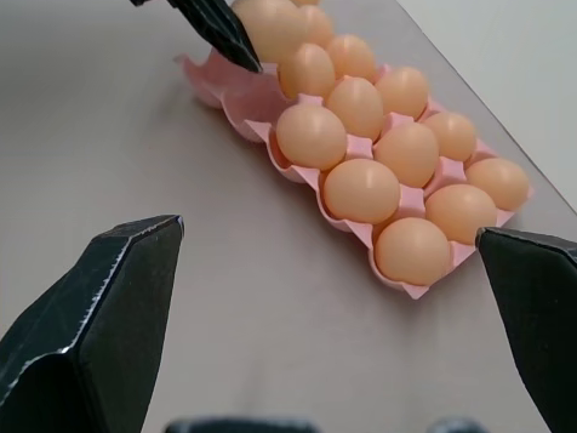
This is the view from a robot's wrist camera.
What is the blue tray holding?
The tray is pink, not blue, and it's holding eggs.
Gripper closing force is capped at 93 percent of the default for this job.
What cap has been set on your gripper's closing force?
It's capped at 93 percent of the default.
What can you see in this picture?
A pink moulded carton of light brown eggs sits on a grey surface, with dark gripper fingers at the left and right edges and another dark, pointed object reaching in at the top.
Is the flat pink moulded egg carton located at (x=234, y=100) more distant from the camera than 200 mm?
Yes
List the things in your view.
Eggs, pink carton, grey surface, dark gripper fingers, dark pointed object
